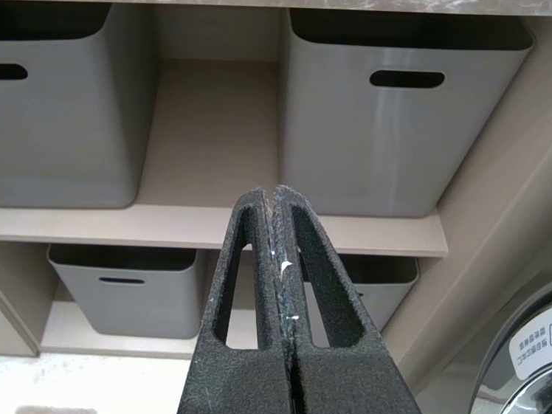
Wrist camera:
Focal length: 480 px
Prompt: Depth to the point at (23, 281), please. [inches] Leave out the unit.
Response: 34.3

Prompt: Let me know the depth of the point at (480, 239). [inches] Leave out the unit.
Response: 24.5

Prompt: Out of the point at (183, 314) and the point at (348, 91), which is closer in?
Response: point at (348, 91)

Prompt: Camera distance of the point at (425, 364)? [inches] Leave out the unit.
Response: 34.3

Prompt: What's the z-distance of the point at (377, 154) from the camera? [inches] Leave out the unit.
Response: 24.3

